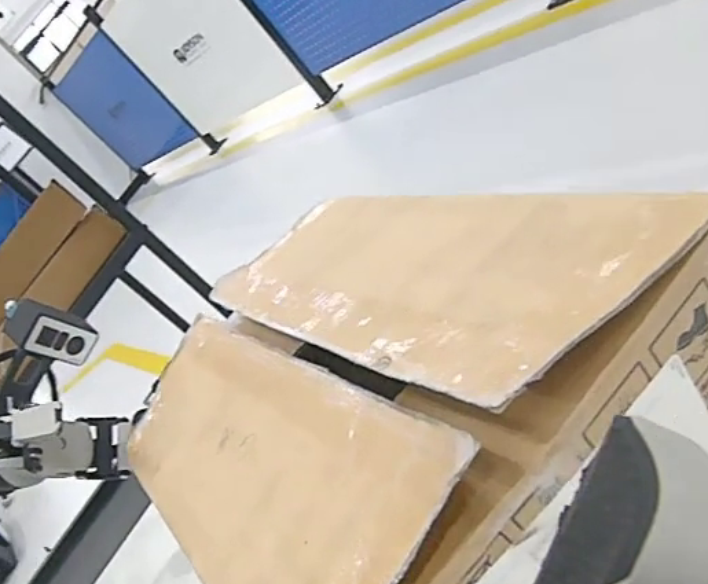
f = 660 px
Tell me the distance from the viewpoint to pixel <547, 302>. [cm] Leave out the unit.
26

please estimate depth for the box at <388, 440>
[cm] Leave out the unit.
26

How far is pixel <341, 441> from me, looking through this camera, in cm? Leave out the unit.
28

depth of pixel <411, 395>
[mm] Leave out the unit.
310

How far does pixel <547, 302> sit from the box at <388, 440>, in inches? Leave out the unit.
3

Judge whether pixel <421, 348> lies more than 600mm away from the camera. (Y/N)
N.

